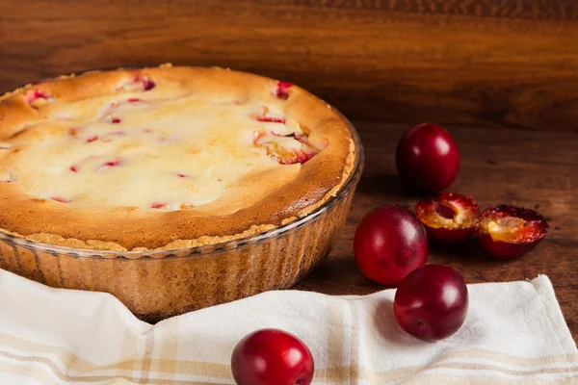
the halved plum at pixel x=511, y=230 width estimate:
4.6 cm
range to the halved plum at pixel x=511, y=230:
78.1 cm
